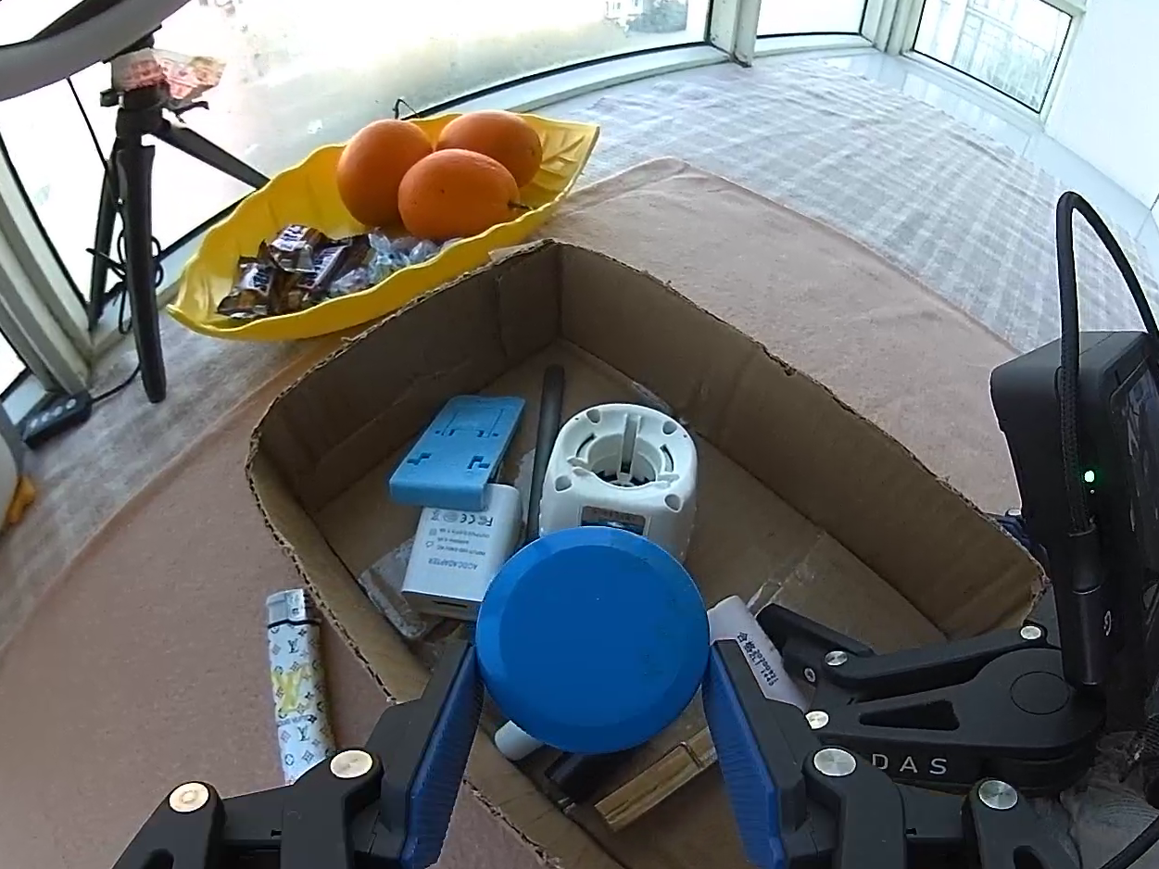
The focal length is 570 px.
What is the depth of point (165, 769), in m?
0.171
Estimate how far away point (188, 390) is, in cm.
28.0
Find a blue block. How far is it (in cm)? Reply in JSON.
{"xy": [452, 461], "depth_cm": 20.8}
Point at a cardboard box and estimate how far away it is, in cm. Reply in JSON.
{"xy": [817, 511], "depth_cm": 22.7}
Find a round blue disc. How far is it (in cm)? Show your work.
Location: (591, 628)
Edges: (503, 567), (681, 710)
Span in pixels = sqrt((681 - 503)^2 + (710 - 567)^2) = 228 px
Real span: about 4.6 cm
Depth = focal length * real span / span in pixels = 570 * 4.6 / 228 = 11.5 cm
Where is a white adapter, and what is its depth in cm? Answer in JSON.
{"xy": [622, 465], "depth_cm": 20.5}
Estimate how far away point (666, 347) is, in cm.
23.7
